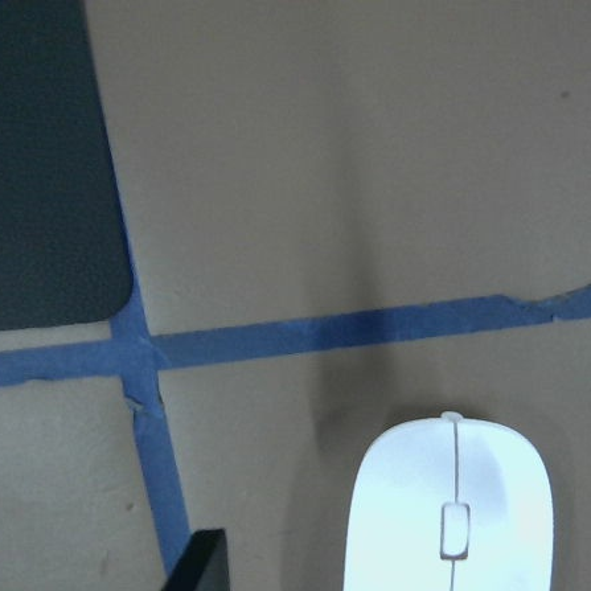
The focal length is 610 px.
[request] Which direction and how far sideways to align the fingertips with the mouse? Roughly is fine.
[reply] Maybe 1 cm to the right.
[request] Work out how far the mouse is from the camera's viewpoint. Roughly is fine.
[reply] Close to 16 cm.
